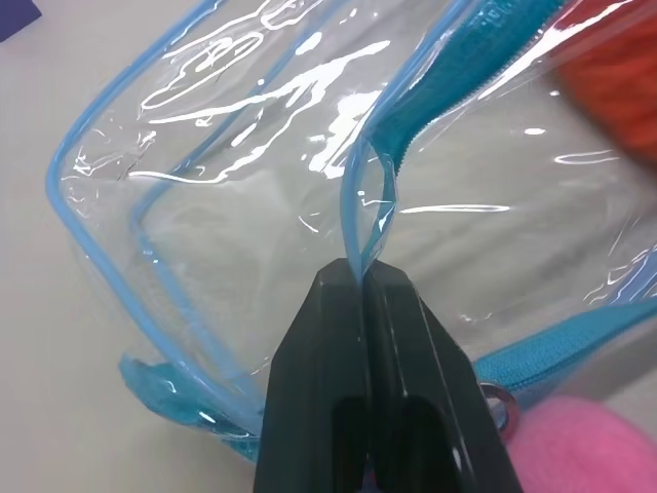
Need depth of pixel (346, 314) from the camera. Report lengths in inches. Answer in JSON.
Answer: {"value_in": 2.7}
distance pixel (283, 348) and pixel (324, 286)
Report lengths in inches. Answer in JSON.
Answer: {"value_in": 0.6}
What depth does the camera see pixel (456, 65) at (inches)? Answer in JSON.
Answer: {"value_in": 2.9}
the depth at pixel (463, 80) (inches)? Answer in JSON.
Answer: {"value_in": 2.9}
